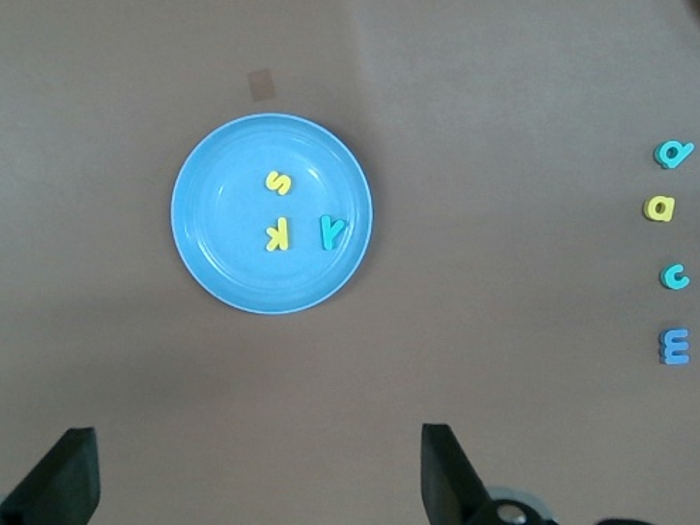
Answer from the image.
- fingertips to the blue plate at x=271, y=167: 407 millimeters
